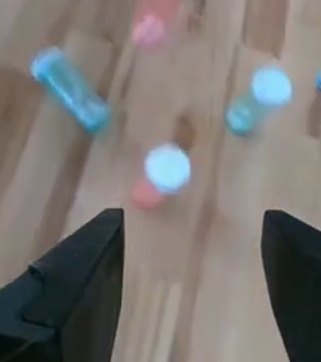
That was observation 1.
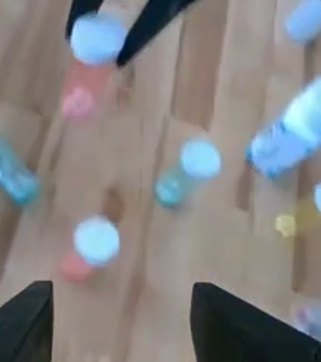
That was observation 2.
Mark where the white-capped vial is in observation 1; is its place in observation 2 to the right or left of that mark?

Left.

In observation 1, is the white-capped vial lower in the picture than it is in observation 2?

No.

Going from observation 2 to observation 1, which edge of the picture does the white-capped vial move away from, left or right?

Left.

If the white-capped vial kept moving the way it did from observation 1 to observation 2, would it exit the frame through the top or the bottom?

The bottom.

